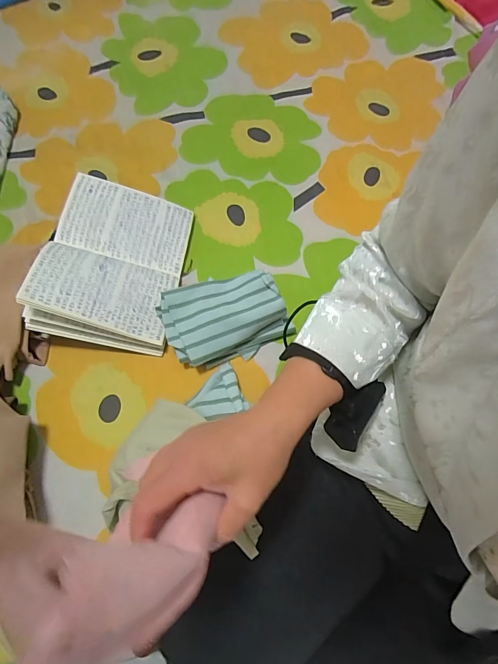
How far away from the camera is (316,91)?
80.4 cm

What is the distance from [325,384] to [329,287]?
37.5 cm

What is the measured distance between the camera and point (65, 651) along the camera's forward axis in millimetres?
165

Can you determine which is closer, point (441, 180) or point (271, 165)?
point (441, 180)

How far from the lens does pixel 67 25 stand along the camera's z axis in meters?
0.92

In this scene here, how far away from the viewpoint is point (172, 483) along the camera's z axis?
9.78 inches

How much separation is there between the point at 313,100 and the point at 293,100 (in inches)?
1.77

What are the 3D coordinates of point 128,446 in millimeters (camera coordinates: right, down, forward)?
(-161, 153, 484)

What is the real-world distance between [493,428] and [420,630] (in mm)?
331

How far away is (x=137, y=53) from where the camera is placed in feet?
2.91

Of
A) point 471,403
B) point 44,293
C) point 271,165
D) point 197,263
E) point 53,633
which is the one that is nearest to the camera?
point 53,633

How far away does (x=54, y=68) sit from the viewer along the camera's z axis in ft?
2.79

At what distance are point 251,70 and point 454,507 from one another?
3.268ft

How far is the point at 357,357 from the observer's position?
0.968 ft

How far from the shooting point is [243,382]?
22.52 inches

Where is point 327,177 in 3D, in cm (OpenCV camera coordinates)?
(15.6, -30.8, 71.9)

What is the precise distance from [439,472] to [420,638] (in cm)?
28.6

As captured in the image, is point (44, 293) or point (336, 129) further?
point (336, 129)

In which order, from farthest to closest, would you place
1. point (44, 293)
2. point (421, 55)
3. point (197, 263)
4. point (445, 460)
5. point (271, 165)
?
point (421, 55) > point (271, 165) > point (197, 263) > point (44, 293) > point (445, 460)

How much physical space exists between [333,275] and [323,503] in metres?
0.39

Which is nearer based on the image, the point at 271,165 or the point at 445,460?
the point at 445,460

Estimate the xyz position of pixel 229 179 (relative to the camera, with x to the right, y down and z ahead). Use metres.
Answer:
(-0.039, -0.307, 0.728)

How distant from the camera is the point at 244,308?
1.827ft
